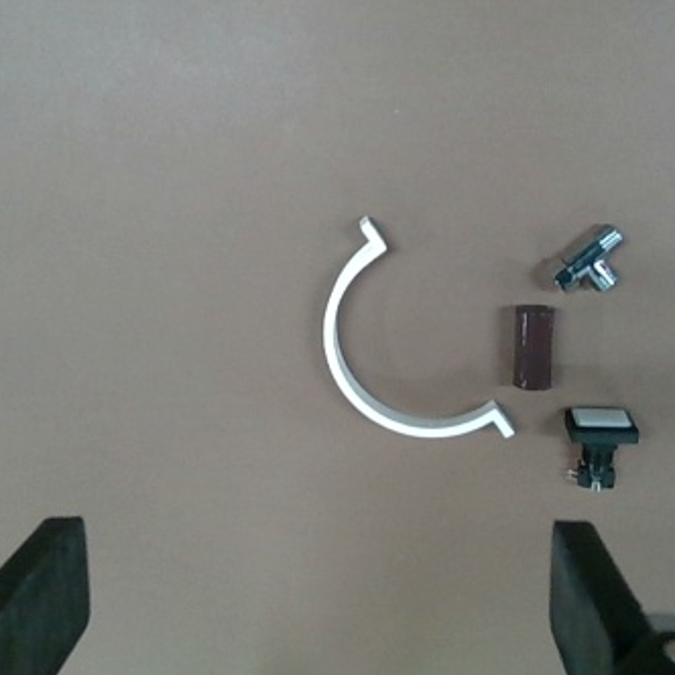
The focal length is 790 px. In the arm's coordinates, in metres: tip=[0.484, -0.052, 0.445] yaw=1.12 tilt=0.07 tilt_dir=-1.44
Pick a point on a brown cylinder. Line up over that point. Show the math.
Brown cylinder: pixel (535, 320)
Spot straight below the gripper: (390, 273)
Error right in the picture ≈ 0.108 m
Error up in the picture ≈ -0.033 m
Picture right, in the arm's axes = (cos(yaw), sin(yaw)) = (cos(1.12), sin(1.12)) = (0.436, 0.900)
Picture up, in the arm's axes = (-sin(yaw), cos(yaw)) = (-0.900, 0.436)
Move = error right · picture right + error up · picture up = 0.108 · (0.436, 0.900) + (-0.033) · (-0.900, 0.436) = (0.077, 0.083) m
Goal = tip + move = (0.484, -0.052) + (0.077, 0.083) = (0.561, 0.031) m
Distance to move = √(0.077² + 0.083²) = 0.113 m
Lined up before the move (within 0.02 m)? 0.113 ≥ 0.02, so no
